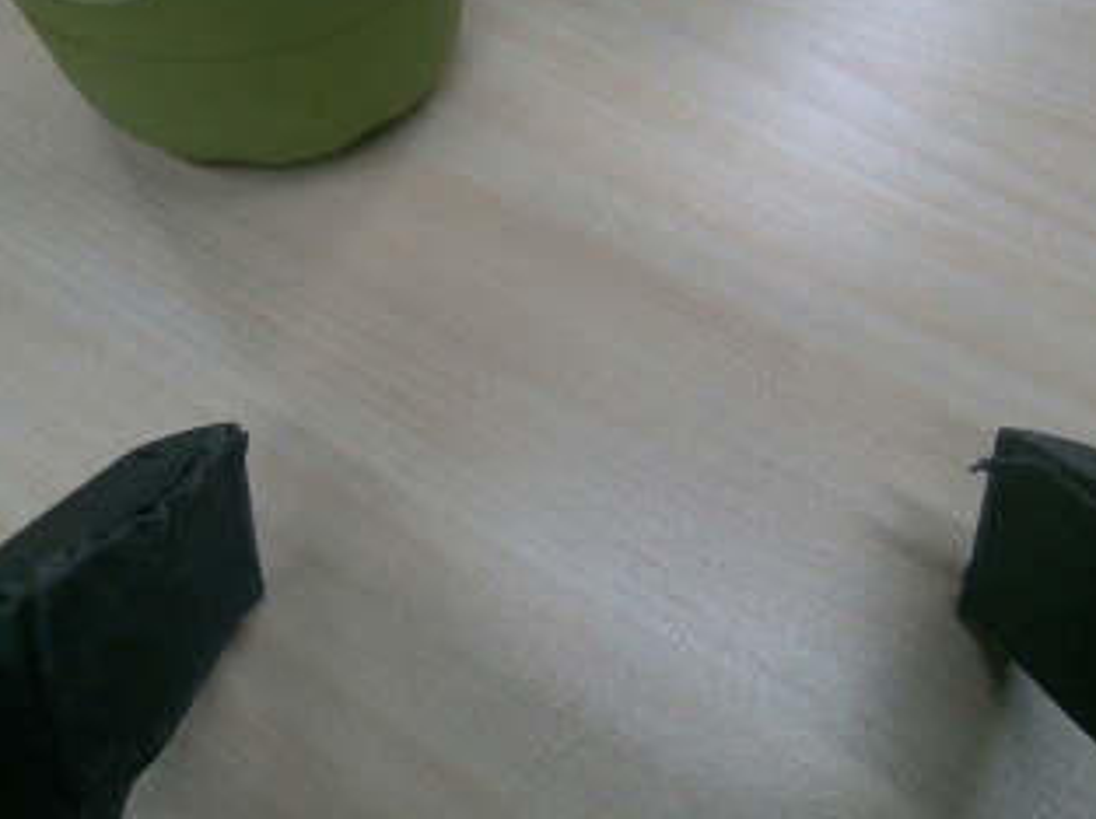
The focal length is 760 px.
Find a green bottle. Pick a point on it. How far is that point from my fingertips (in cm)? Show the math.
Where the fingertips would meet: at (601, 443), depth ≈ 11.2 cm
Green bottle: at (246, 71), depth ≈ 10.7 cm
Forward = object depth - fingertip depth = 10.7 - 11.2 = -0.5 cm
Right of the fingertips ≈ -5.0 cm
Down from the fingertips ≈ -5.3 cm
Distance = sqrt(forward^2 + right^2 + down^2) = sqrt((-0.5)^2 + (-5.0)^2 + (-5.3)^2) = 7.3 cm
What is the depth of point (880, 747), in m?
0.091
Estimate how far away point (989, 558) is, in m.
0.081
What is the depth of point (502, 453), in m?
0.107
